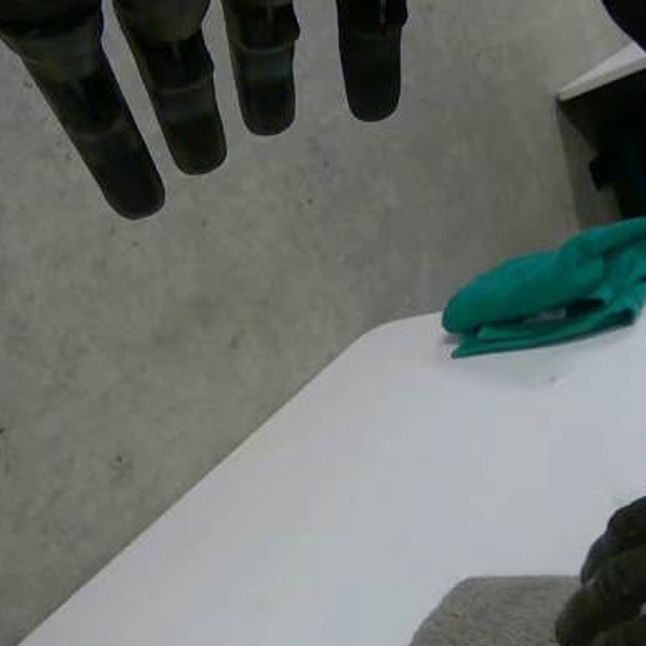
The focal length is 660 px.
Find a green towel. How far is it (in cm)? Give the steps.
Position in the image: (543, 297)
Edge pixels: (550, 252), (572, 336)
Size in pixels = √((572 - 550)² + (336 - 252)²) = 87 px
Real size ≈ 8.5 cm
Depth = focal length × real size / size in pixels = 660 × 8.5 / 87 = 64.5 cm
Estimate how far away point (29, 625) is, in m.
0.595
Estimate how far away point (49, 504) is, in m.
0.621
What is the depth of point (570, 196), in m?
1.654
